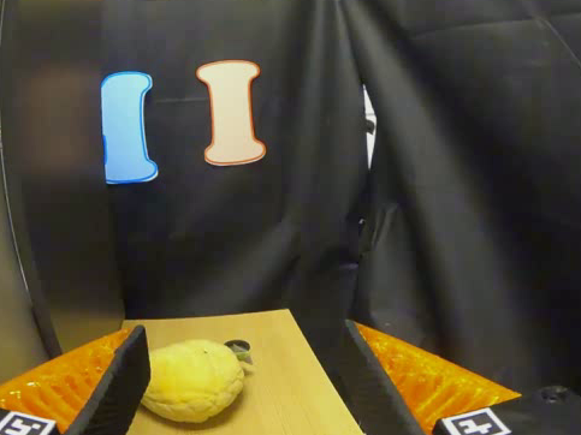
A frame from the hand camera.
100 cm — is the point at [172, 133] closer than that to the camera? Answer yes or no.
yes

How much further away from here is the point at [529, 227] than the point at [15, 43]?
34.6 cm

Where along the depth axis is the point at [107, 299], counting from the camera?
53.1 cm

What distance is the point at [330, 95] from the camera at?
93.5 cm

